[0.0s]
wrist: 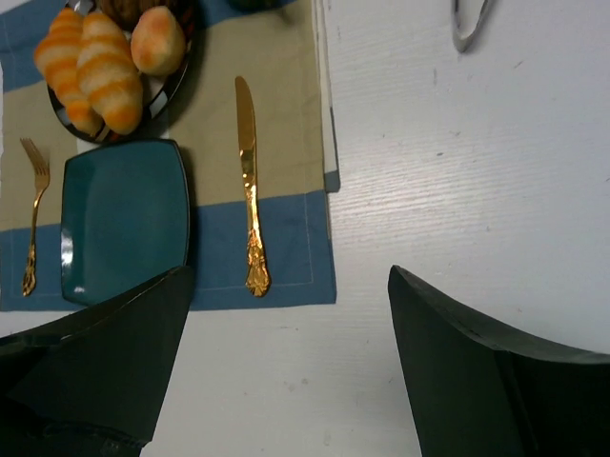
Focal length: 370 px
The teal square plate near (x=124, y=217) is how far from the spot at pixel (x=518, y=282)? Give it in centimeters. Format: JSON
{"value_cm": 39.2}
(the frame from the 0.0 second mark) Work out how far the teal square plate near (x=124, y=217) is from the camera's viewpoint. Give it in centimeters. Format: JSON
{"value_cm": 41.4}
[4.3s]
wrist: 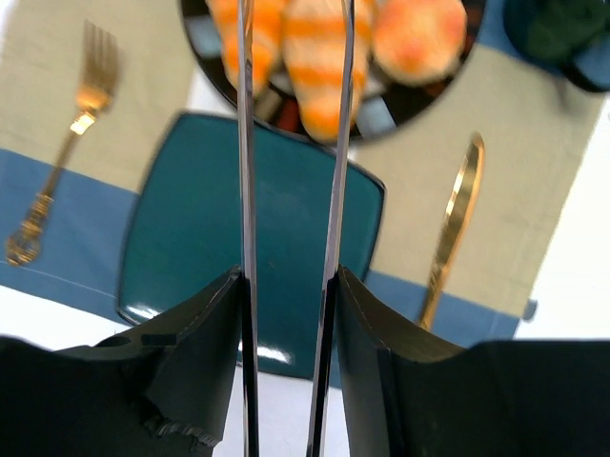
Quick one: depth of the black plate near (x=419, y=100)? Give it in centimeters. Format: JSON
{"value_cm": 27.7}
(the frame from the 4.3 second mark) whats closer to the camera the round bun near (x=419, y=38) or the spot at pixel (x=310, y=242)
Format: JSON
{"value": "round bun near (x=419, y=38)"}
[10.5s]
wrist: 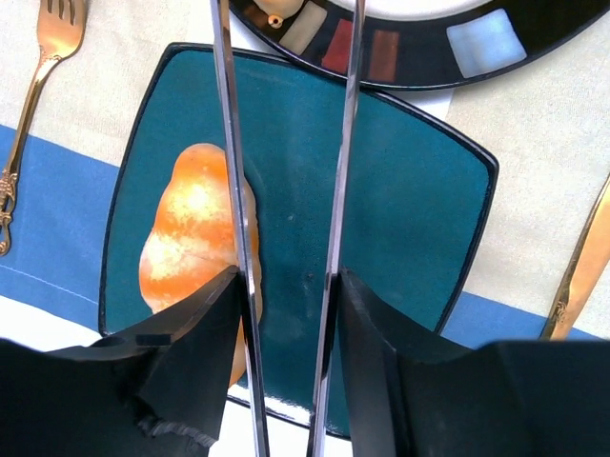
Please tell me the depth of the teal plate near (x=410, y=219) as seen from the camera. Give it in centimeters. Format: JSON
{"value_cm": 18.2}
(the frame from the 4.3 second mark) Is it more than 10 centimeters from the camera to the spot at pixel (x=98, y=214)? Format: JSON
{"value": true}
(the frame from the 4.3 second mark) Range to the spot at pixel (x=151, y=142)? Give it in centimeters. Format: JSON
{"value_cm": 29.7}
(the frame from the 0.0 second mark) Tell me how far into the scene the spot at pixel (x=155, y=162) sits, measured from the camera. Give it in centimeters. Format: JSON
{"value_cm": 39.5}
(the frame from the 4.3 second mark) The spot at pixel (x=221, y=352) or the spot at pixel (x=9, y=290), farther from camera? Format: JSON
{"value": "spot at pixel (x=9, y=290)"}
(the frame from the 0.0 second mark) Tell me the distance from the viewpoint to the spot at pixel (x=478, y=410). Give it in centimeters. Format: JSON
{"value_cm": 7.4}
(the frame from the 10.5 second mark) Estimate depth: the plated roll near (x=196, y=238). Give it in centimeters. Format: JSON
{"value_cm": 17.3}
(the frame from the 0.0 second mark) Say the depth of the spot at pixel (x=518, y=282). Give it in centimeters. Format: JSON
{"value_cm": 28.5}
